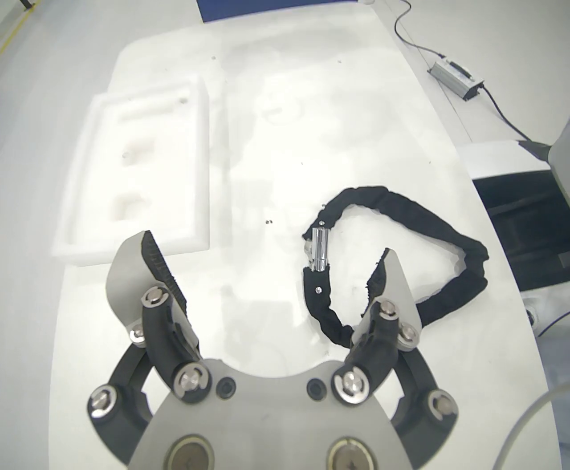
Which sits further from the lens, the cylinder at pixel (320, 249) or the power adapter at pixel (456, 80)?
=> the power adapter
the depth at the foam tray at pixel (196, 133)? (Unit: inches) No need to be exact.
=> 12 in
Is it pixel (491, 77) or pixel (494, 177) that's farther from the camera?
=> pixel (491, 77)
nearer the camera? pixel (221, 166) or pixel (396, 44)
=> pixel (221, 166)
